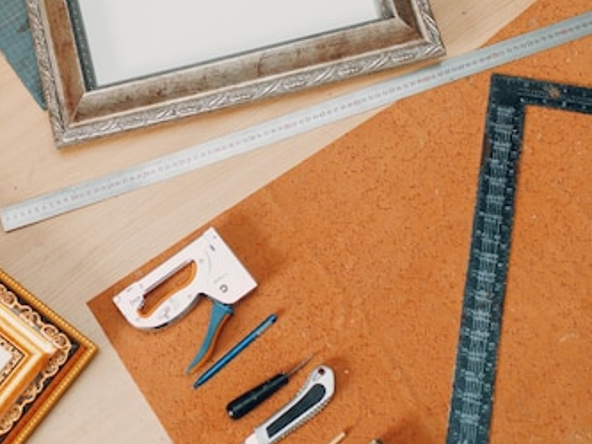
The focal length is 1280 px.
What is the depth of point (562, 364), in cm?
163.7
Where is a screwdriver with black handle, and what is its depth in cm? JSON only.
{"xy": [260, 393], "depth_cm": 161.3}
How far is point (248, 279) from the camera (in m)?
1.639
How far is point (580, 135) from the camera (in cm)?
171.3
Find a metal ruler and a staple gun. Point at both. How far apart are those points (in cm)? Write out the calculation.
Metal ruler: pixel (361, 100), depth ~ 173.1 cm
Staple gun: pixel (194, 283), depth ~ 164.2 cm
Gap across the image ~ 32.9 cm
Depth gap = 173.1 - 164.2 = 8.9 cm
Distance = sqrt(gap across the image**2 + depth gap**2) = sqrt(32.9**2 + 8.9**2) = 34.1 cm
